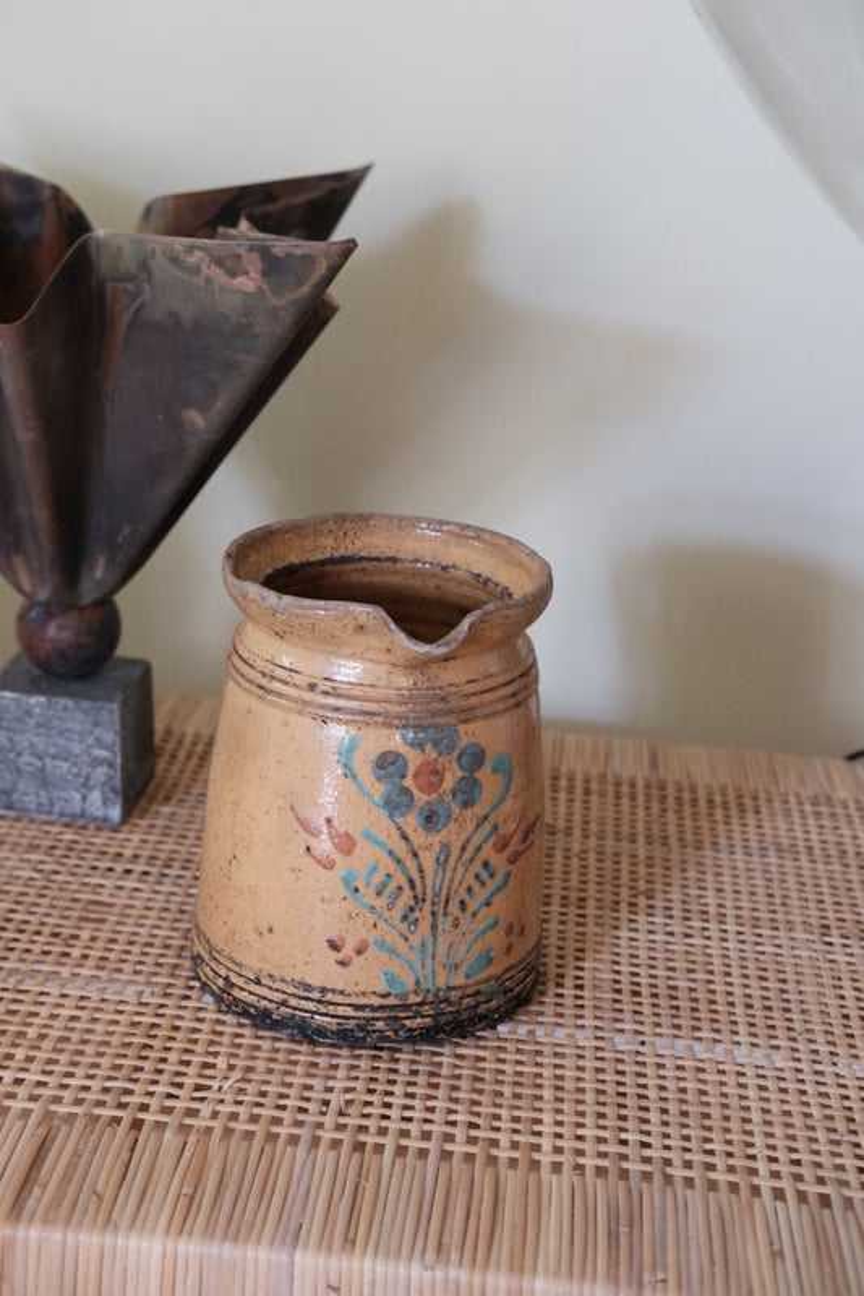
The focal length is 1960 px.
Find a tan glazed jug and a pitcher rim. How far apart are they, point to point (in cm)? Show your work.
Tan glazed jug: pixel (378, 782), depth ≈ 68.3 cm
Pitcher rim: pixel (372, 612), depth ≈ 66.3 cm
Gap across the image ≈ 5.9 cm
Depth gap = 68.3 − 66.3 = 2.0 cm
Distance = √(gap across the image² + depth gap²) = √(5.9² + 2.0²) = 6.2 cm
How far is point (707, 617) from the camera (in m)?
1.000
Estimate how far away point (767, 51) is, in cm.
66.7
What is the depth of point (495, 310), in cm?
93.8
